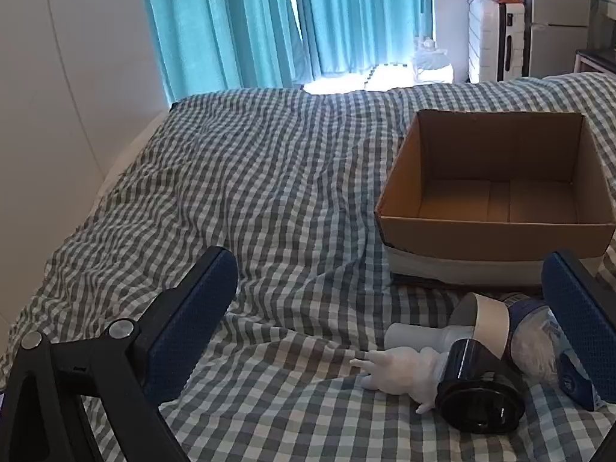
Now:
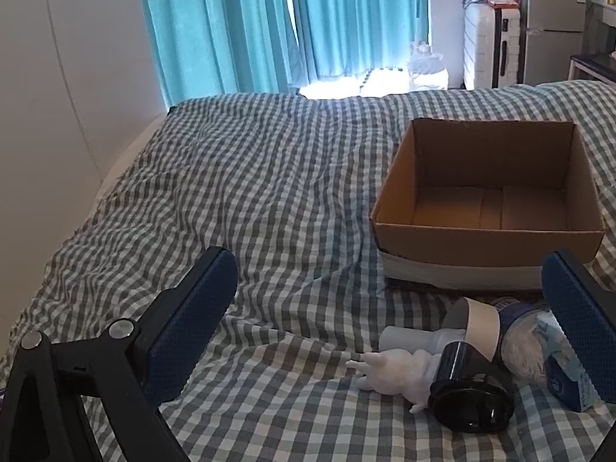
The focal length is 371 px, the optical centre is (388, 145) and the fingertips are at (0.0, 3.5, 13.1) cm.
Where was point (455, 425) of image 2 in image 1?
[463, 425]
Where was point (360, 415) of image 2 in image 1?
[364, 416]
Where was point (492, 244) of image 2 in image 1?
[501, 237]
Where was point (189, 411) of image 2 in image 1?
[187, 411]
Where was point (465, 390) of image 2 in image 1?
[474, 389]
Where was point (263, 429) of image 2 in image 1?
[263, 430]
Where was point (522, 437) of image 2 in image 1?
[533, 437]
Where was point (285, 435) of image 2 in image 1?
[286, 437]
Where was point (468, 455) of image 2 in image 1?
[477, 457]
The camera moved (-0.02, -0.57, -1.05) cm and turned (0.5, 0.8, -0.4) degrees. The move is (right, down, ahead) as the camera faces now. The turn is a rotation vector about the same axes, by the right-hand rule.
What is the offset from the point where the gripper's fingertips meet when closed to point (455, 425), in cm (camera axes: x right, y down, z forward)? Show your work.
Match in image 1: (463, 425)
Lens distortion: too large to triangulate
Estimated depth: about 21.1 cm
Right of the camera: about 4.9 cm
Down from the camera: about 20.4 cm
Offset = (right, down, depth) - fingertips = (4.9, 20.4, 21.1) - (0.0, 3.5, 13.1) = (4.9, 16.9, 8.0) cm
Between the fingers? no
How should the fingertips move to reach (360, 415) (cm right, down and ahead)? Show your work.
Match in image 1: (364, 416)
Lens distortion: too large to triangulate
Estimated depth: about 21.9 cm
Right of the camera: about -2.1 cm
Down from the camera: about 19.9 cm
Offset = (right, down, depth) - fingertips = (-2.1, 19.9, 21.9) - (0.0, 3.5, 13.1) = (-2.1, 16.4, 8.8) cm
Between the fingers? no
